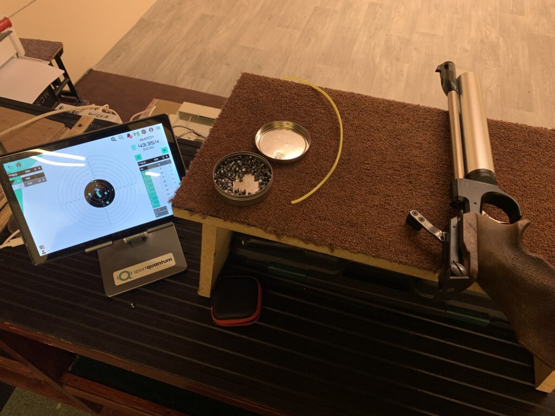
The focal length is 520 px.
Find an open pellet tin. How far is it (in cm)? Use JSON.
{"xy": [243, 178], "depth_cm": 56.5}
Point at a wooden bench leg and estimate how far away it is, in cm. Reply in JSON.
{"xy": [212, 255], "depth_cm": 60.5}
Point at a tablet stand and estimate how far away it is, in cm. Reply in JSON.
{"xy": [140, 259], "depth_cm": 67.3}
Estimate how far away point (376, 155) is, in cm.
59.8
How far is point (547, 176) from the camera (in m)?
0.58
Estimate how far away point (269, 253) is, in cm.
67.3
